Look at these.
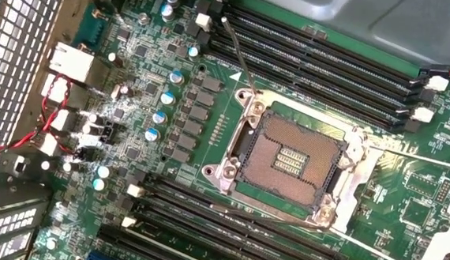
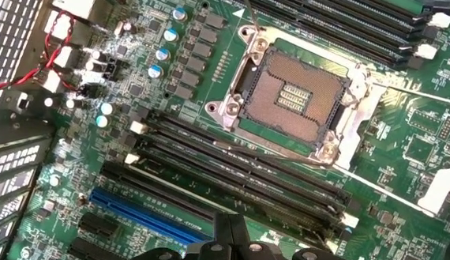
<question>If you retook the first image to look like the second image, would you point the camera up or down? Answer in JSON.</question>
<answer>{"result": "down"}</answer>
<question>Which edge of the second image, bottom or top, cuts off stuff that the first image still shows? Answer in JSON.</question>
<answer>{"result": "top"}</answer>
